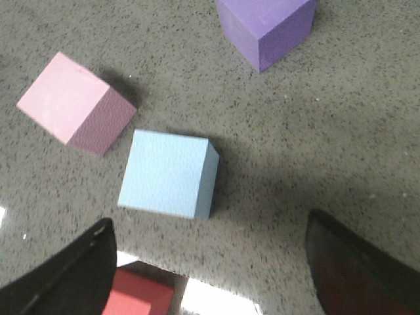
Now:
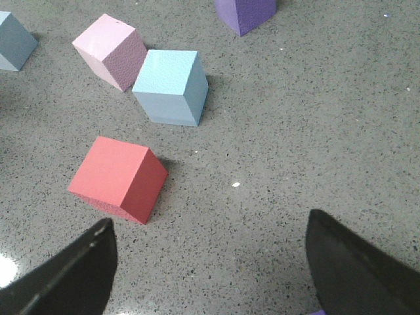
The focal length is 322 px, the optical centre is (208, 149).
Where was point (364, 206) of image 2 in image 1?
out of view
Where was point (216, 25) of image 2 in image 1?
[224, 50]
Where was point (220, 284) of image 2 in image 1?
out of view
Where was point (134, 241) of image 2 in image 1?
out of view
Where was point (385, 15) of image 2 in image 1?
out of view
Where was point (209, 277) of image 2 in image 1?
out of view
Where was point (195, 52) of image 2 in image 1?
[205, 143]
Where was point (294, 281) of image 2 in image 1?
out of view
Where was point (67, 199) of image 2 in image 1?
out of view
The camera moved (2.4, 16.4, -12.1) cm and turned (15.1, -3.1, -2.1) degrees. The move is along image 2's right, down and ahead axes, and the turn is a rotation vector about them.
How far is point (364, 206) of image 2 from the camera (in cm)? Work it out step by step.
Same point in image 1: out of view, so can't triangulate
Depth by eye ≈ 30.2 cm
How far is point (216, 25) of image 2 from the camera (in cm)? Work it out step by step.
Same point in image 1: (224, 50)
Lens distortion: small
Without the rotation = (224, 50) rotated by (-15.1, 3.1, 2.1) degrees = (243, 139)
Shift in y = 139 - 25 = 114 px
Pixels from centre = 139 - 149 = -10 px
Depth = (focal length · move down - pixels from centre · move ahead) / shift = (322 · 16.4 - (-10) · (-12.1)) / 114 = (5280.8 - 121) / 114 = 5159.8 / 114 = 45.3 cm
